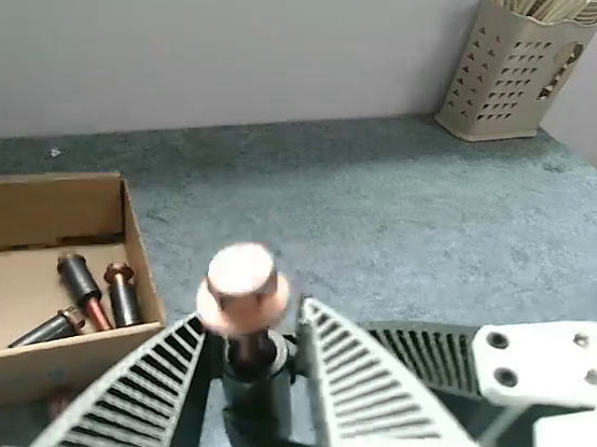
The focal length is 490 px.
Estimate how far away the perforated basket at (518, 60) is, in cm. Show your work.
Real size ≈ 15.1 cm
Opposite edges: (489, 139), (536, 21)
Size in the image = √((536 − 489)² + (139 − 21)²) = 127 px
Depth = focal length × real size ÷ size in the image = 490 × 15.1 ÷ 127 = 58.3 cm
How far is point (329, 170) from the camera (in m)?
0.52
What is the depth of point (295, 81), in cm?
56.5
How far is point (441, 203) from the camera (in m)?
0.50
